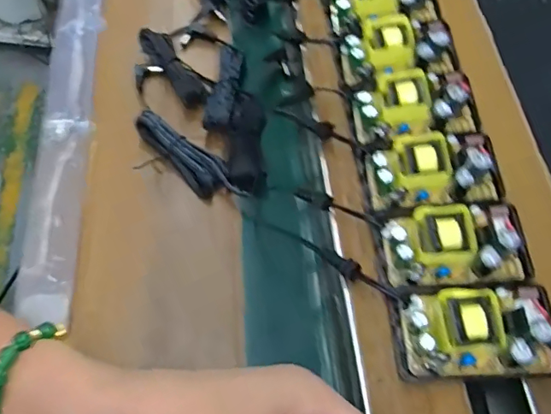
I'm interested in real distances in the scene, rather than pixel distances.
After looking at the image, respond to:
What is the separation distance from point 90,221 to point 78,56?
15.1cm

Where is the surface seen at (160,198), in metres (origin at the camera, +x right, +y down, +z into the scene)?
(-0.079, -0.006, 0.326)

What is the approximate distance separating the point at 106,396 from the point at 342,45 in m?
0.248

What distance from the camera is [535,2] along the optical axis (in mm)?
427

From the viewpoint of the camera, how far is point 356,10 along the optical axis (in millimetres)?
313

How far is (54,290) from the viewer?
286 millimetres

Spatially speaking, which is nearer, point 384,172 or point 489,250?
point 489,250

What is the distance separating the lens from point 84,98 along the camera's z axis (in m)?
0.359

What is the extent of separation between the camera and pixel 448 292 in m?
0.228

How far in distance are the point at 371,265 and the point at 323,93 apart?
0.110 meters

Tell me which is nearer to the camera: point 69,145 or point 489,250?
point 489,250

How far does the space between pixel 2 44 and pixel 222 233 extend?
1.294 m

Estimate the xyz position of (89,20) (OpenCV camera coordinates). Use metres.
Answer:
(-0.150, -0.151, 0.383)

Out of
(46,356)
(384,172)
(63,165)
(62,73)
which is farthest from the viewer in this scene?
(62,73)

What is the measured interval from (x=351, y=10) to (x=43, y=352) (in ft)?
0.865

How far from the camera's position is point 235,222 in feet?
1.095

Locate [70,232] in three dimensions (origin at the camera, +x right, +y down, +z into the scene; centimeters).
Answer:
(-13.2, 1.6, 30.4)

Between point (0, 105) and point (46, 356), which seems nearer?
point (46, 356)

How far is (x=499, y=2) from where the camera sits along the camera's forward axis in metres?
0.422

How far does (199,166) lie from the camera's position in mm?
325

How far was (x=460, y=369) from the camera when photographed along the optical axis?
0.747 ft

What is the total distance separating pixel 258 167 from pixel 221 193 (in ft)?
0.116

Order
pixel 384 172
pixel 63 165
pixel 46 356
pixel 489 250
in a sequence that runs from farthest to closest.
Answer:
pixel 63 165 → pixel 384 172 → pixel 489 250 → pixel 46 356
